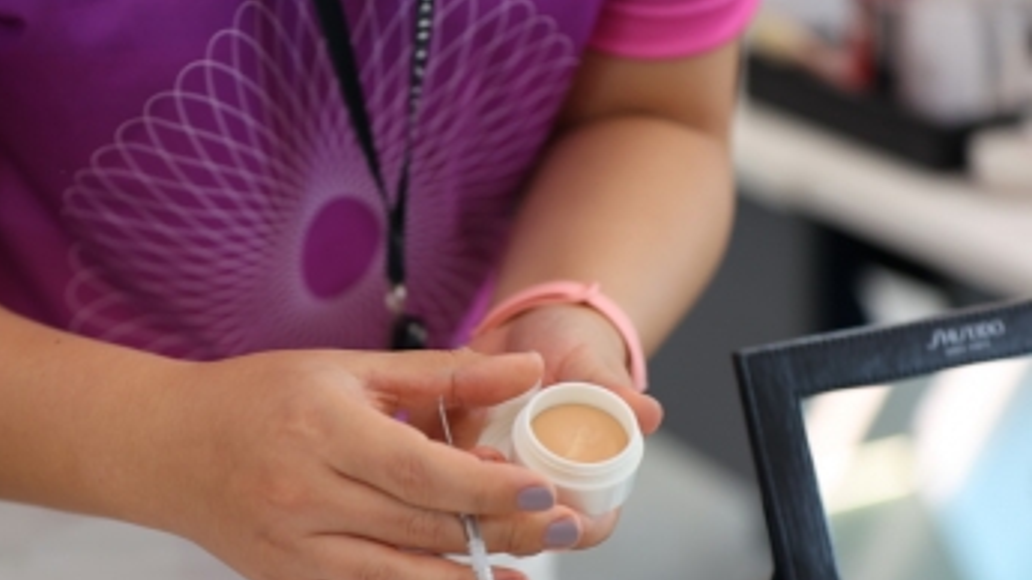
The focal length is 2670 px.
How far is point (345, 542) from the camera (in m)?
1.01
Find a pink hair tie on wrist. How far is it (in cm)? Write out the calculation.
Location: (578, 300)
Opposite edges: (510, 297), (641, 345)
Apparent span = √((641 − 510)² + (345 − 297)²) = 140 px
True span ≈ 6.3 cm
Distance from the camera = focal length × true span / apparent span = 2670 × 6.3 / 140 = 120.2 cm
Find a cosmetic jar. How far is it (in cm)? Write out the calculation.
Location: (563, 470)
Opposite edges: (498, 408), (632, 479)
Apparent span = √((632 − 498)² + (479 − 408)²) = 152 px
True span ≈ 5.8 cm
Distance from the camera = focal length × true span / apparent span = 2670 × 5.8 / 152 = 101.9 cm
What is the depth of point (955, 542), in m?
1.07
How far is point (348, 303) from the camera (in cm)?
130.0
